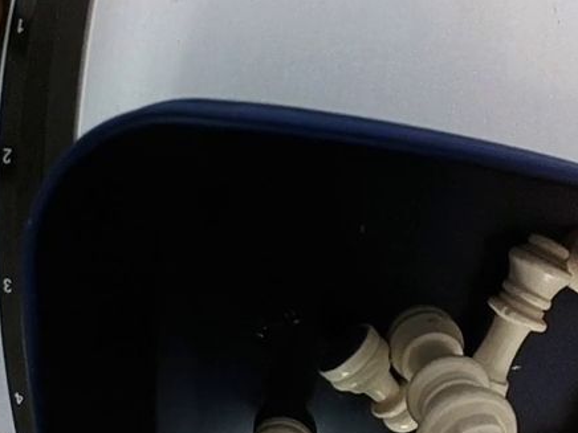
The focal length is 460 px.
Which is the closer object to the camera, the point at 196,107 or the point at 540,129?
the point at 196,107

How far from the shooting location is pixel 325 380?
0.352 feet

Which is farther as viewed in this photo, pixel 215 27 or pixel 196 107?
pixel 215 27

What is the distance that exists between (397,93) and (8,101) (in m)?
0.092

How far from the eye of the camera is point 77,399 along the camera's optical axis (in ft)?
0.204

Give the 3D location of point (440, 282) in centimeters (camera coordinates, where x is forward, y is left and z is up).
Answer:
(10.3, -3.6, -1.5)

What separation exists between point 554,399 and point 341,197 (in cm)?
8.1

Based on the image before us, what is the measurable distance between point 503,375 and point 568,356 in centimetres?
2.8

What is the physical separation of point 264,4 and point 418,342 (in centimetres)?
8.5

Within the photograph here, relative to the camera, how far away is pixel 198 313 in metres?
0.107

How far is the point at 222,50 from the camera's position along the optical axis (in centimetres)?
10.3

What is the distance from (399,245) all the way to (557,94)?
0.185ft

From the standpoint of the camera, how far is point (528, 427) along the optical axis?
0.343ft

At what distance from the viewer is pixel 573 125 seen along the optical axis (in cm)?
9.8

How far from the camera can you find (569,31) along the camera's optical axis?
96 mm

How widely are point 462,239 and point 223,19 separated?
7.7 cm

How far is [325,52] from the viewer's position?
10.2cm

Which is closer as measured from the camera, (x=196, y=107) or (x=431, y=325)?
(x=196, y=107)

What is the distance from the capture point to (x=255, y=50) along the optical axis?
0.337 ft

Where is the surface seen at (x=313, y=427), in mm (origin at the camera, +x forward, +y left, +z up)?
(109, -6, -54)

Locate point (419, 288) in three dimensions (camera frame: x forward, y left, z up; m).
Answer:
(0.103, -0.031, -0.017)
